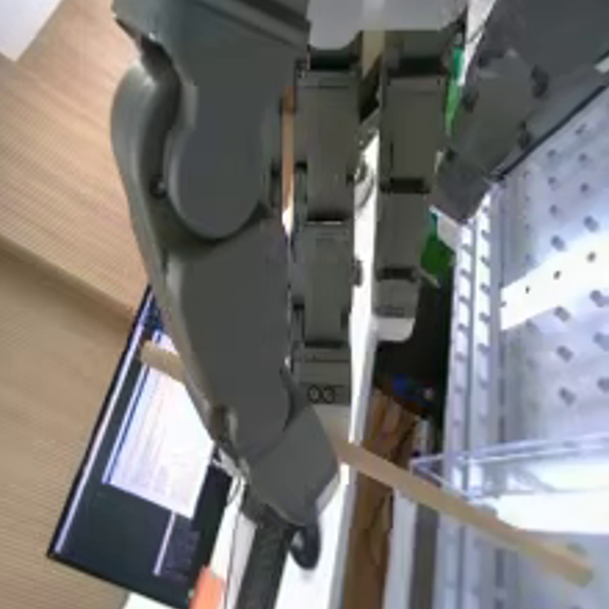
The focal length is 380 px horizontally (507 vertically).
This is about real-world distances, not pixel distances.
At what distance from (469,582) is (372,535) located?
58.89 inches

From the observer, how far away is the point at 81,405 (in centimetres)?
230.4

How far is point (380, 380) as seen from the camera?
1.14 metres

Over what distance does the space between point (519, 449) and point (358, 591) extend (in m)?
1.62

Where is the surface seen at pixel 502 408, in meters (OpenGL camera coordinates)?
(0.158, -0.063, -0.300)

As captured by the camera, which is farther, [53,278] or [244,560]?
[53,278]

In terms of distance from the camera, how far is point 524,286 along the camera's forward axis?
31.7 centimetres

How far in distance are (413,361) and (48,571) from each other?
2.20m

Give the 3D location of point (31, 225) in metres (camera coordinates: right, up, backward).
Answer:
(-1.633, 0.356, -2.270)

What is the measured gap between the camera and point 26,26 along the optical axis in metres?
2.55

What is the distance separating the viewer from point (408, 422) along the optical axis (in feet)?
5.30

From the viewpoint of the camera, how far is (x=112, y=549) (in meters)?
0.81

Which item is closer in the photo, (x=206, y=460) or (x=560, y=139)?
(x=560, y=139)

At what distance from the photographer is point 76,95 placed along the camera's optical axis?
2553mm

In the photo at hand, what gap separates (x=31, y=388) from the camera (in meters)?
2.22

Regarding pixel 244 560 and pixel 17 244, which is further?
pixel 17 244

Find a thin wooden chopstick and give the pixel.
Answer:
[460,510]

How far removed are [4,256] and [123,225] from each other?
2.308 feet
